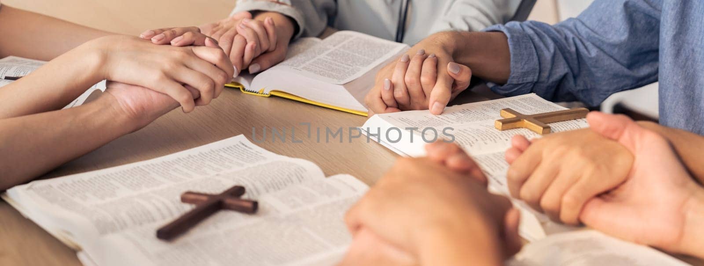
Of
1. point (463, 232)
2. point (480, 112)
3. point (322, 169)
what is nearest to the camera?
point (463, 232)

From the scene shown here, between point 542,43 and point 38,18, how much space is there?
3.67 ft

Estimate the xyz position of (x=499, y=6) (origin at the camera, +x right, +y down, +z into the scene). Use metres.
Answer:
(0.40, -0.34, 1.55)

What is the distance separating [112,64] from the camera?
871 millimetres

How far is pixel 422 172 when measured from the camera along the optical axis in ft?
1.42

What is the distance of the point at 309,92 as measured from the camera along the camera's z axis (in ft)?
3.61

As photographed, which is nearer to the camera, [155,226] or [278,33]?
[155,226]

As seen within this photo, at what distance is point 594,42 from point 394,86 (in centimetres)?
53

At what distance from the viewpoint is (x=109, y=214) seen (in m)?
0.60

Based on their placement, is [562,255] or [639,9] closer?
[562,255]

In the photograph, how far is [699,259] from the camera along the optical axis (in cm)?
59

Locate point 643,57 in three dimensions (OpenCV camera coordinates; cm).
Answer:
(66, -17, 129)

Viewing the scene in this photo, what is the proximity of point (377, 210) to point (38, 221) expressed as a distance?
16.0 inches

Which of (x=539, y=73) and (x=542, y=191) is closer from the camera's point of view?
(x=542, y=191)

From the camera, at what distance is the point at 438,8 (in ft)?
5.62

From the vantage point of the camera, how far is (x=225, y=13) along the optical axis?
2473mm

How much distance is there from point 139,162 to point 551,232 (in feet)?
1.70

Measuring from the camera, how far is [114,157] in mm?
832

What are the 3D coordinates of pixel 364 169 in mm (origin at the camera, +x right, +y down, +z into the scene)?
(17, 52, 808)

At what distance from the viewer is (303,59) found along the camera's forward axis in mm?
1274

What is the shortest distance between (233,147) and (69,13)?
1720 mm

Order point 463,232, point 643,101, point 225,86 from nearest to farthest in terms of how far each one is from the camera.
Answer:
point 463,232 → point 225,86 → point 643,101

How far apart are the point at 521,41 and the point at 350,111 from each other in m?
0.42
